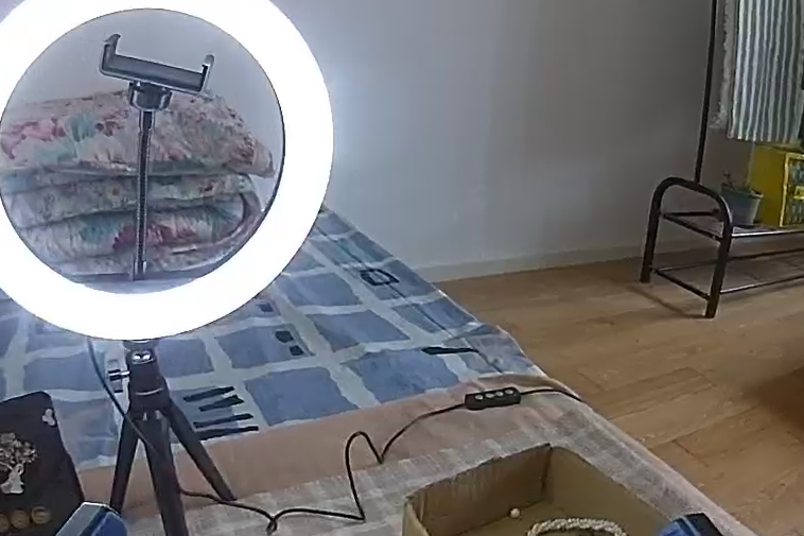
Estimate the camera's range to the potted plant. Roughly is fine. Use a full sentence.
In camera coordinates, the potted plant has a depth of 190 cm.
